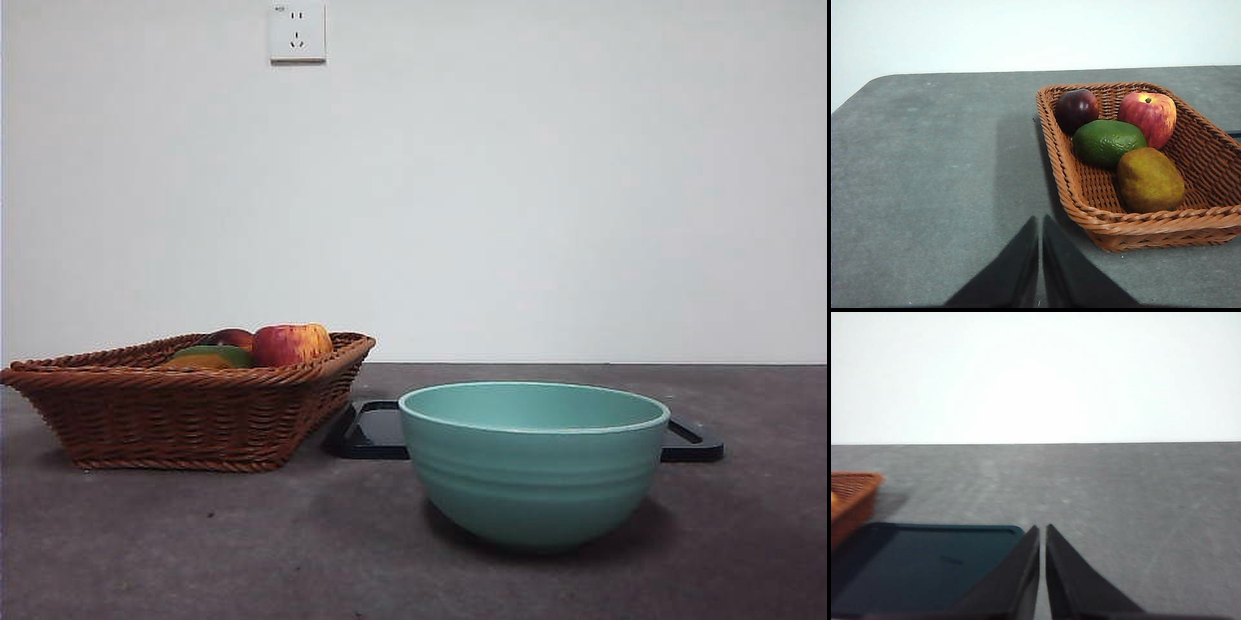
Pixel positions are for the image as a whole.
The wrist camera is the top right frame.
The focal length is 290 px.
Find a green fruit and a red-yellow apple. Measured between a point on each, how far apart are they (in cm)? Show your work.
Green fruit: at (1109, 141), depth ≈ 31.5 cm
Red-yellow apple: at (1148, 115), depth ≈ 34.1 cm
Offset in the image plane ≈ 6.0 cm
Depth offset = 34.1 − 31.5 = 2.6 cm
Distance = √(offset in the image plane² + depth offset²) = √(6.0² + 2.6²) = 6.5 cm
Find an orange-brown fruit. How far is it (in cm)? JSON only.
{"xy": [1149, 180], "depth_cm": 26.1}
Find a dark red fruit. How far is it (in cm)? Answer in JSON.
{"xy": [1076, 109], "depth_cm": 38.1}
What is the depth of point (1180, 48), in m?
0.738
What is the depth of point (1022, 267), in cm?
8.2
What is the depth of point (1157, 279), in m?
0.236
